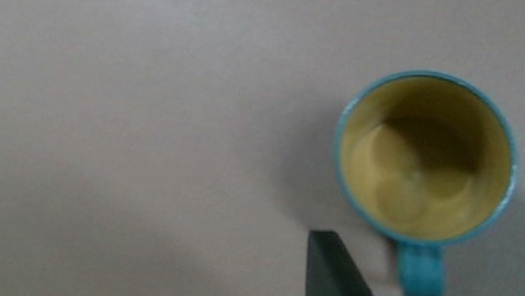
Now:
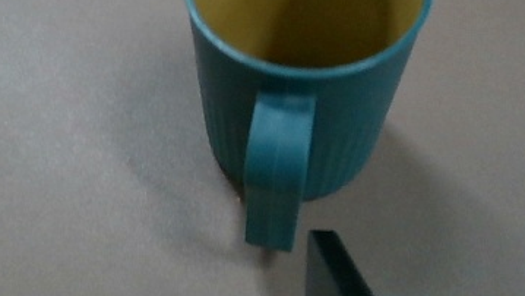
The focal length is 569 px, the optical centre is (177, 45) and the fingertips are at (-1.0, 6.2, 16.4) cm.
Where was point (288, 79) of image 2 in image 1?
[423, 246]
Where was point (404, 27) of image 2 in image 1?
[497, 163]
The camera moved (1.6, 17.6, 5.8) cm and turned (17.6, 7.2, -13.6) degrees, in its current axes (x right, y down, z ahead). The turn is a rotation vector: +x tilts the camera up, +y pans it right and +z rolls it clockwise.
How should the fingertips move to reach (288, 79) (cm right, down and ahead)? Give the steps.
In image 1: (423, 246)
Lens distortion: small
Without the rotation = (423, 246) rotated by (-17.6, -7.2, 13.6) degrees = (297, 514)
Disparity in y = 514 - 79 = 435 px
Pixels from centre = 514 - 45 = 469 px
Depth = (focal length * move down - pixels from centre * move ahead) / disparity = (569 * 17.6 - 469 * 5.8) / 435 = (10014.4 - 2720.2) / 435 = 7294.2 / 435 = 16.8 cm
Right of the camera = (x - centre x) * depth / focal length = (288 - 177) * 16.8 / 569 = 3.3 cm
Down from the camera = (y - centre y) * depth / focal length = (79 - 45) * 16.8 / 569 = 1.0 cm
Offset = (right, down, depth) - fingertips = (3.3, 1.0, 16.8) - (-1.0, 6.2, 16.4) = (4.3, -5.2, 0.4) cm
Is that point where the fingertips would close? no
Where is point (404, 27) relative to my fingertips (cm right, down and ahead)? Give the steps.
In image 1: (497, 163)
Lens distortion: small
Without the rotation = (497, 163) rotated by (-17.6, -7.2, 13.6) degrees = (385, 423)
Disparity in y = 423 - 27 = 396 px
Pixels from centre = 423 - 45 = 378 px
Depth = (focal length * move down - pixels from centre * move ahead) / disparity = (569 * 17.6 - 378 * 5.8) / 396 = (10014.4 - 2192.4) / 396 = 7822 / 396 = 19.8 cm
Right of the camera = (x - centre x) * depth / focal length = (404 - 177) * 19.8 / 569 = 7.9 cm
Down from the camera = (y - centre y) * depth / focal length = (27 - 45) * 19.8 / 569 = -0.6 cm
Offset = (right, down, depth) - fingertips = (7.9, -0.6, 19.8) - (-1.0, 6.2, 16.4) = (8.9, -6.8, 3.4) cm
Is that point where the fingertips would close? no
